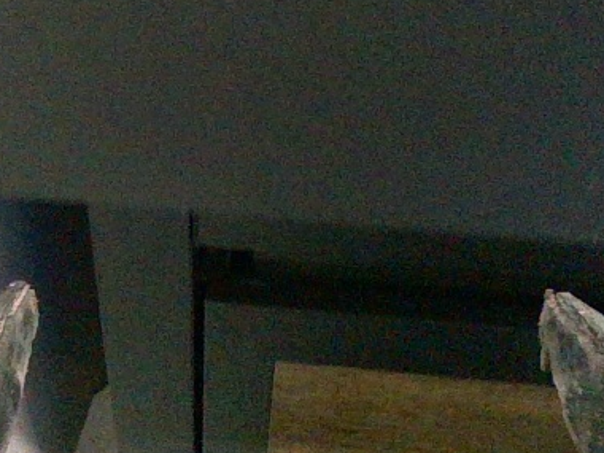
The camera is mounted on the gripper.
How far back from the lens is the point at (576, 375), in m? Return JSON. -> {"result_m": 0.098}
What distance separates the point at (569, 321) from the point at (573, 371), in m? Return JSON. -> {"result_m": 0.007}
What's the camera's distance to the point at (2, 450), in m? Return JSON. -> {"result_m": 0.088}
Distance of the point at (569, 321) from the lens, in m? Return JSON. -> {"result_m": 0.100}
